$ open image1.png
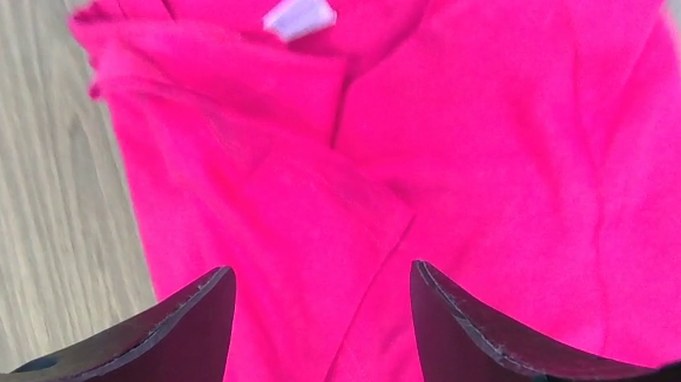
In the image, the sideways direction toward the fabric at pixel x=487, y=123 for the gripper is right.
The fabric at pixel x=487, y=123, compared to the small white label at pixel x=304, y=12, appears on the right side in the image.
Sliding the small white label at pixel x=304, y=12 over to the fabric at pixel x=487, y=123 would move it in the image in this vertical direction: down.
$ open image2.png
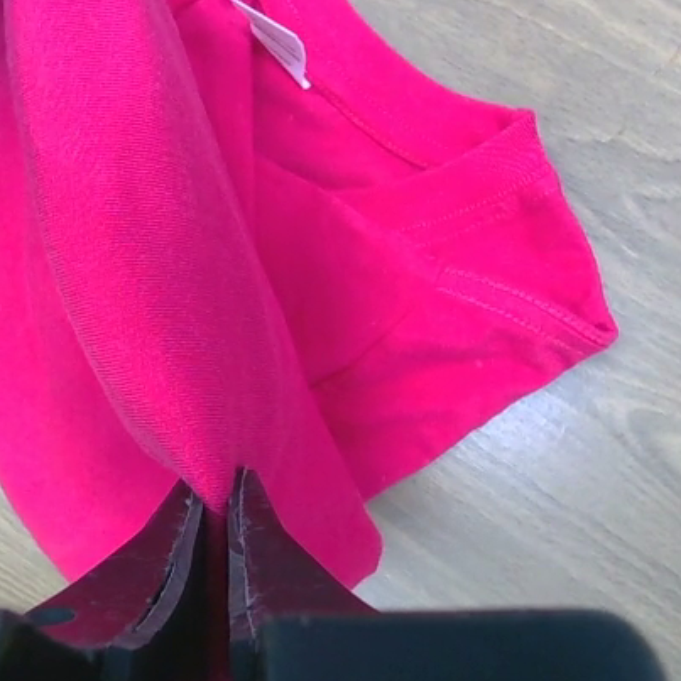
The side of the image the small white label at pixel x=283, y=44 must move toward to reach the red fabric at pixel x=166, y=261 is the left.
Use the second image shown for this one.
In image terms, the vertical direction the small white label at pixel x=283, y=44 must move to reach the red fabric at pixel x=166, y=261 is down.
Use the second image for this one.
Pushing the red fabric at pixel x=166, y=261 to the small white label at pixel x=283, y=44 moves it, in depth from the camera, farther
